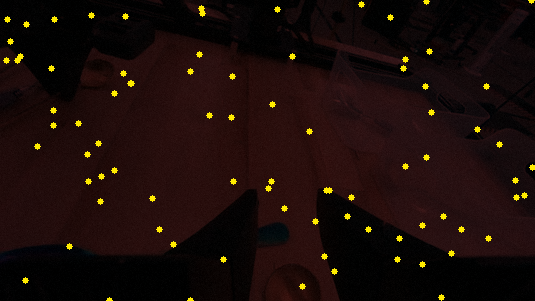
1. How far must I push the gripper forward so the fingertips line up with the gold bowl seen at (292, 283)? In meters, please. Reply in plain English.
That'd be 0.053 m.
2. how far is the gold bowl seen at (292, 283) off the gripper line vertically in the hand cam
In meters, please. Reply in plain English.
0.102 m down relative to the gripper axis.
